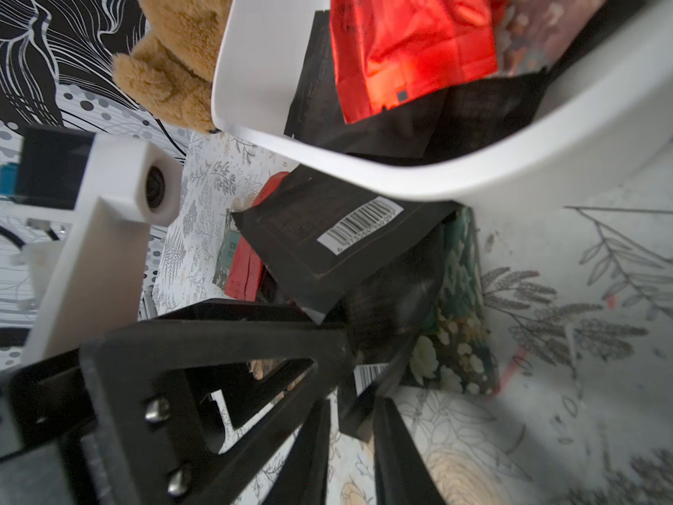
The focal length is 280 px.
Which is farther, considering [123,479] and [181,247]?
[181,247]

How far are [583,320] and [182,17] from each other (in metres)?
0.39

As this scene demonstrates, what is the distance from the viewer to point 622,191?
3.16 inches

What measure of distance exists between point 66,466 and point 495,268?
0.15m

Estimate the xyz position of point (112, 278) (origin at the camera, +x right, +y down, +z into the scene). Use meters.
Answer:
(-0.095, 0.010, 0.126)

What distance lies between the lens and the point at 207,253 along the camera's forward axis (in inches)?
14.39

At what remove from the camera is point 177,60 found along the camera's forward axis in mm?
338

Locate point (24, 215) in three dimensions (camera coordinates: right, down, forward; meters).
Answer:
(-0.115, -0.013, 0.111)

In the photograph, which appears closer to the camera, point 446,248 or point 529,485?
point 529,485

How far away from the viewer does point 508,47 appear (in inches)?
3.23

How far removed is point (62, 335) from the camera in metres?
0.11

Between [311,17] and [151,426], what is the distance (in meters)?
0.25

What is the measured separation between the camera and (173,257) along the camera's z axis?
0.49m

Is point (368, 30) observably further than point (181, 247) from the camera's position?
No

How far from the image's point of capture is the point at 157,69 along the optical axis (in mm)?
336

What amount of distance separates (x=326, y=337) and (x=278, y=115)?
0.18 metres

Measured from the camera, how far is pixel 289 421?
0.331 feet

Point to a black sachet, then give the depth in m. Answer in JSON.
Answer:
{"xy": [361, 407], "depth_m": 0.119}
